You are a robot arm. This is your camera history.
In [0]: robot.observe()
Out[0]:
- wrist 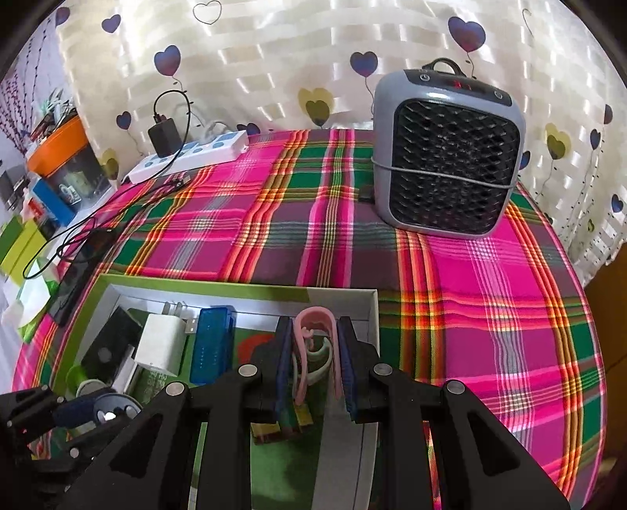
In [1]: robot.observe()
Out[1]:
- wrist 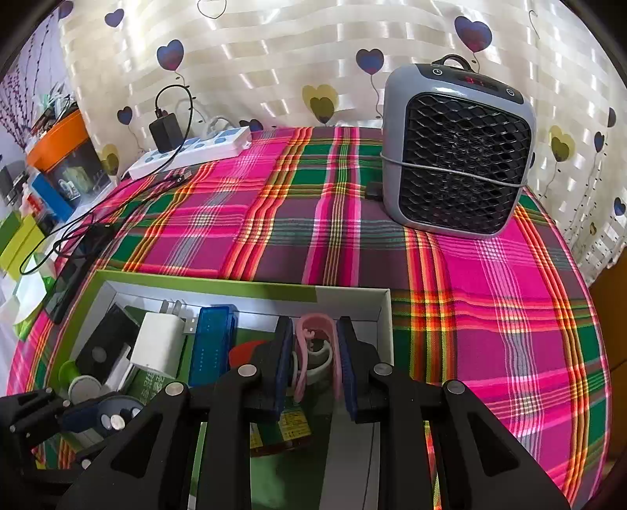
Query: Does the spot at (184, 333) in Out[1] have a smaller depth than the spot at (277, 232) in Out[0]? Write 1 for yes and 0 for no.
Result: 1
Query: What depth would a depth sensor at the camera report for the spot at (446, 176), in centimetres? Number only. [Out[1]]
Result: 13.8
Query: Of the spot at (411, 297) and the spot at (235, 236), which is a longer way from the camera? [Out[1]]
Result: spot at (235, 236)
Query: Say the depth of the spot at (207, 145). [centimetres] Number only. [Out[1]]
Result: 31.6
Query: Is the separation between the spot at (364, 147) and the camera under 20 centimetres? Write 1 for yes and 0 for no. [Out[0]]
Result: 0
